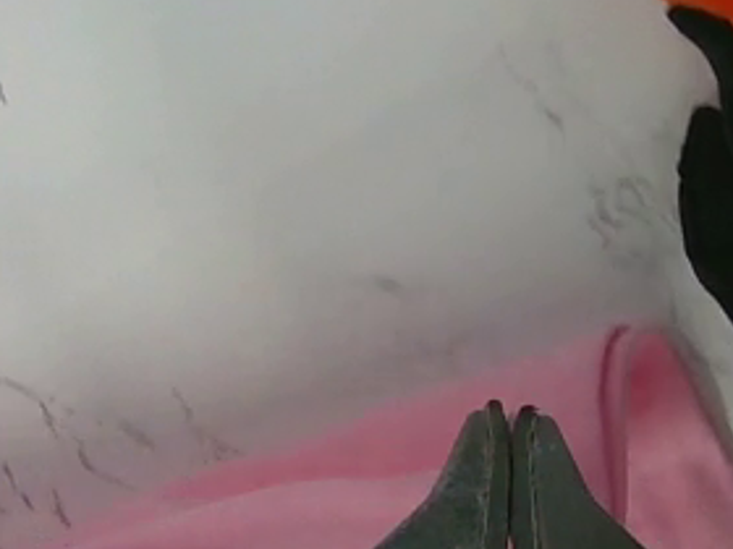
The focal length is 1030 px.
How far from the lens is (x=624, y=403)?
0.197 metres

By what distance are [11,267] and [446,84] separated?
0.116 m

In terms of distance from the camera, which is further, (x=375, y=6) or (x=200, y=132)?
(x=200, y=132)

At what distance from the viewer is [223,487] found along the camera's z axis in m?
0.240

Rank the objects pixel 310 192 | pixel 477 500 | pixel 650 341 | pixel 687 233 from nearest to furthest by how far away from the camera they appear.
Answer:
pixel 477 500, pixel 687 233, pixel 650 341, pixel 310 192

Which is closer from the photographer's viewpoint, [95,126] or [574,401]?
[574,401]

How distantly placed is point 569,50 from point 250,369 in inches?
3.89

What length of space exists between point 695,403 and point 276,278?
93 millimetres

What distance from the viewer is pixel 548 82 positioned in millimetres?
197

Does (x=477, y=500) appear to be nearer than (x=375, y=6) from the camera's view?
Yes

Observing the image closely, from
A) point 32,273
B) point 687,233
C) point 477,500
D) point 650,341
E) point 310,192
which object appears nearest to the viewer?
point 477,500

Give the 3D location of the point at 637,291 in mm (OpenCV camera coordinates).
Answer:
(53, 3, 195)

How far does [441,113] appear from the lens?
0.207 metres

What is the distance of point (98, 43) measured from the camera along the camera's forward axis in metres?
0.238

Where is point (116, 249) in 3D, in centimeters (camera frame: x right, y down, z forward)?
(-5.6, -0.5, 24.3)

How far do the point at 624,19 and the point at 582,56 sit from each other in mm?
10

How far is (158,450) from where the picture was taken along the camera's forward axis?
0.807ft

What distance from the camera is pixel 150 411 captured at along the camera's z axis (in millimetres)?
246

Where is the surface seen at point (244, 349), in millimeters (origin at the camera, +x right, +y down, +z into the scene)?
(-26, 17, 233)

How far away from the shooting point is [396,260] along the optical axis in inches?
8.48

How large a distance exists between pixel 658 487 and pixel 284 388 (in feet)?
0.276

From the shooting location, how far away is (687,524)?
19.6 cm

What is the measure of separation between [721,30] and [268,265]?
11.3 centimetres
